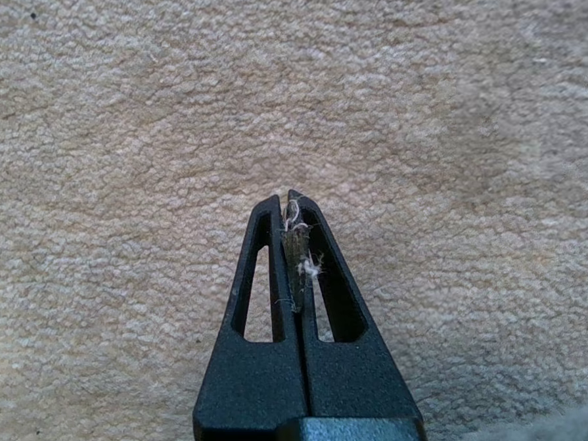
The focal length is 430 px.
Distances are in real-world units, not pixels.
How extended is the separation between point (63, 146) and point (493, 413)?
20.5cm

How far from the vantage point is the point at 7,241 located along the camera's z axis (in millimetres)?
157

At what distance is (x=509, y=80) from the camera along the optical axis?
17.9 cm

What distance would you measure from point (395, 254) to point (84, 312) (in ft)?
0.416

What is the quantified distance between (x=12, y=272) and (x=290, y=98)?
130 millimetres

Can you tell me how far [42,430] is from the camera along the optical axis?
0.161 metres

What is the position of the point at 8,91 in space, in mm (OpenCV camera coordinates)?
(-111, -50, 156)

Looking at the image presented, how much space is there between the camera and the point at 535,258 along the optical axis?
0.183 m

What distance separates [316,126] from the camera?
0.560ft

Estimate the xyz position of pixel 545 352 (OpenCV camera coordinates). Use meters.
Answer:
(0.103, 0.054, 0.185)

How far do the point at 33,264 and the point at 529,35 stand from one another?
0.709 ft

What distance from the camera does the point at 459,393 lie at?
0.181m

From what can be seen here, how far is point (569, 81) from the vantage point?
182mm

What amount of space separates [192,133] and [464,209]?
112 millimetres

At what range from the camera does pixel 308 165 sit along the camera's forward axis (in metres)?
0.171

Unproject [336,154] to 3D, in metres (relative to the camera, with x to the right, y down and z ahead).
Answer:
(0.016, -0.026, 0.172)

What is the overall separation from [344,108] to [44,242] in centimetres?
13.0

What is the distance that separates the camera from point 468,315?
180 mm
